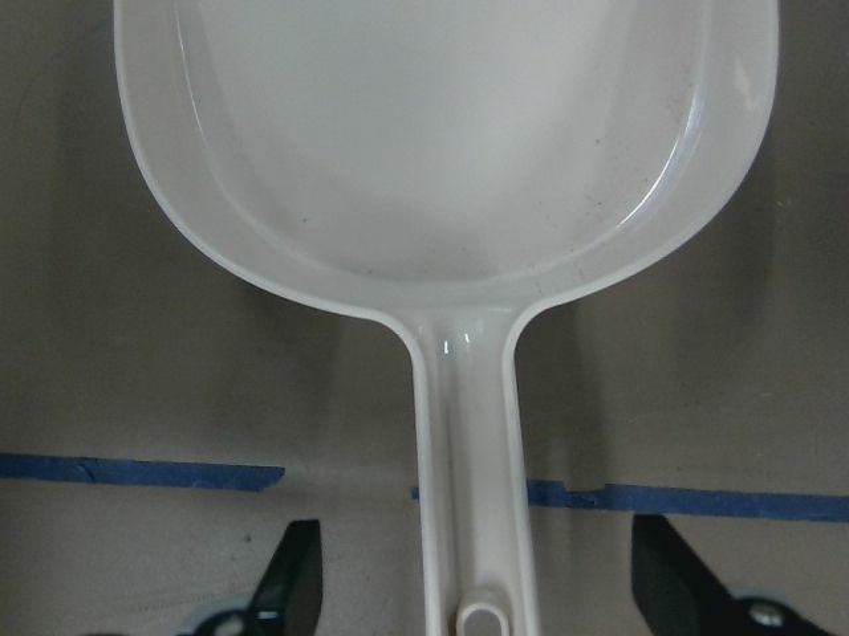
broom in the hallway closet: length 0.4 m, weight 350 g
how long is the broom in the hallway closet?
0.4 m

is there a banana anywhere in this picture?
no, there isn't

Where does the handle @ <466, 439> sit relative to the end effector, in its frame, along all three axes? (in m) Format: JSON Count left and down and forward as positive.
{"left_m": 0.001, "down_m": -0.022, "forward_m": 0.015}

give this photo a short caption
white spoon-shaped dish between gripper fingers

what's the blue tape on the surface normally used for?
tape like that is normally used for masking off or marking areas.

